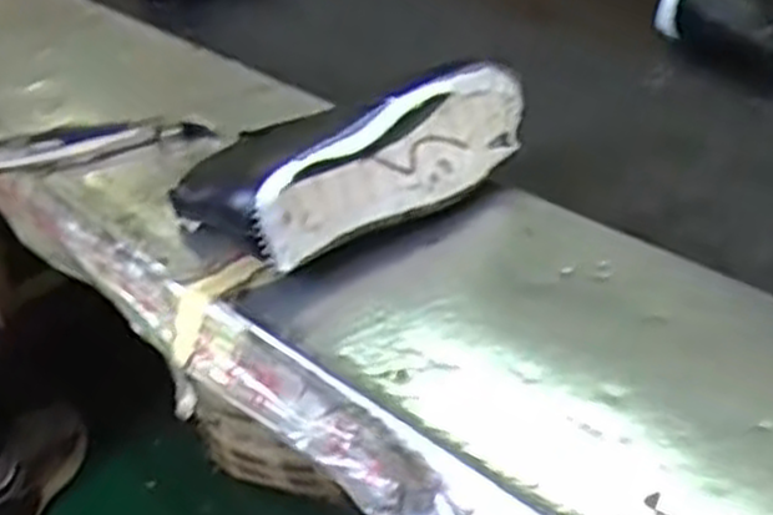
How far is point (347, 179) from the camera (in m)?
0.628
